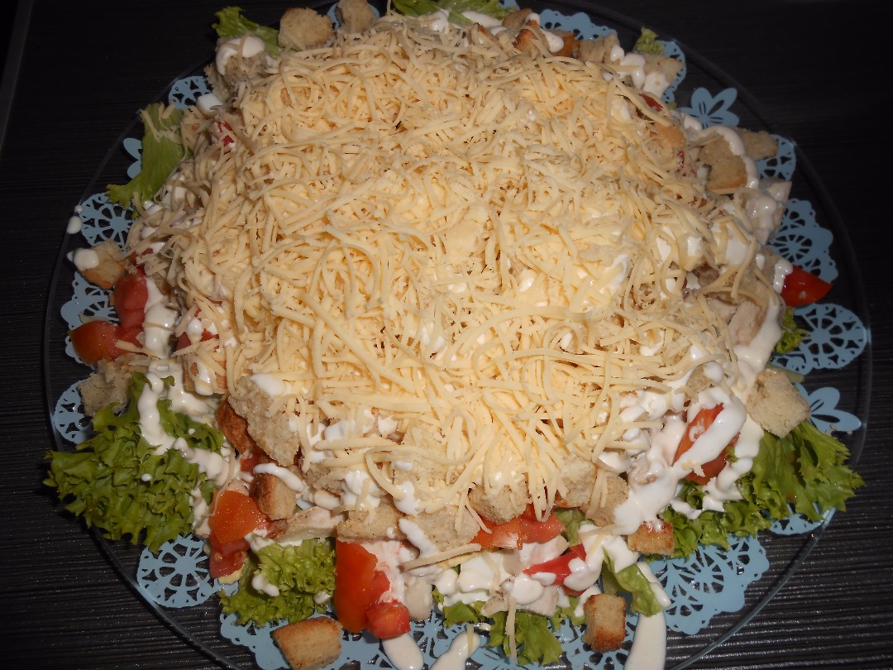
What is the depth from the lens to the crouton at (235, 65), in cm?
28.7
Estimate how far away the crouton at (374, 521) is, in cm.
20.6
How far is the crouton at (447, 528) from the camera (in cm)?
21.4
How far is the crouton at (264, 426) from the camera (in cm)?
21.2
